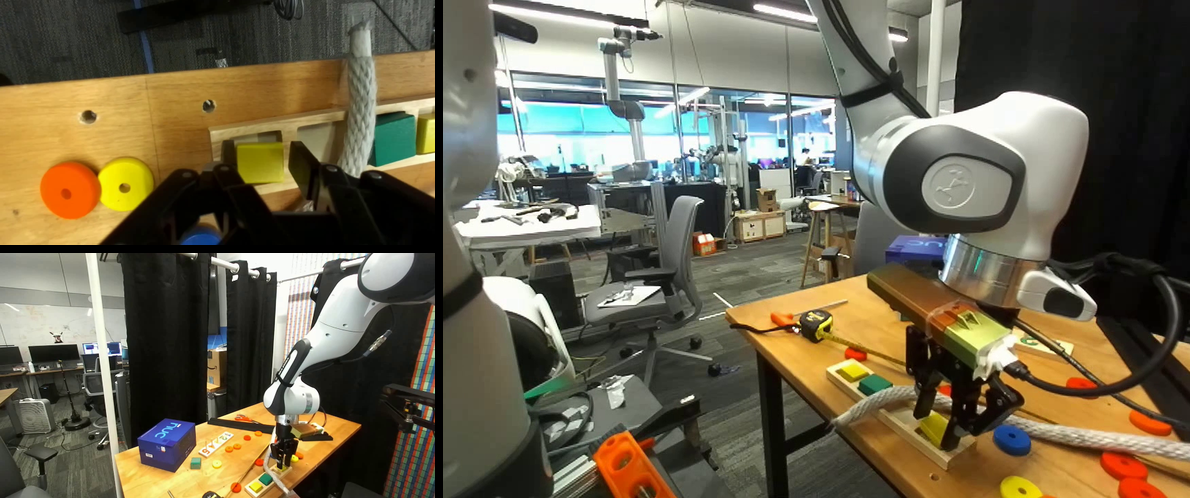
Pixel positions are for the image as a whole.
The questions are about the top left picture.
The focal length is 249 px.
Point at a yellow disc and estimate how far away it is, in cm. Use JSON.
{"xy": [126, 173], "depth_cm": 16.6}
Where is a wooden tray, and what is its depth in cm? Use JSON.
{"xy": [288, 122], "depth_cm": 17.6}
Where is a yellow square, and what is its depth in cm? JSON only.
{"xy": [260, 163], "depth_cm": 16.5}
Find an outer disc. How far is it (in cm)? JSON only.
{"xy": [73, 185], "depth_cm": 15.5}
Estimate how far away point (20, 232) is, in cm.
17.1
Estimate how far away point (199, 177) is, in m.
0.124
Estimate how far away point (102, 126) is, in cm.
16.6
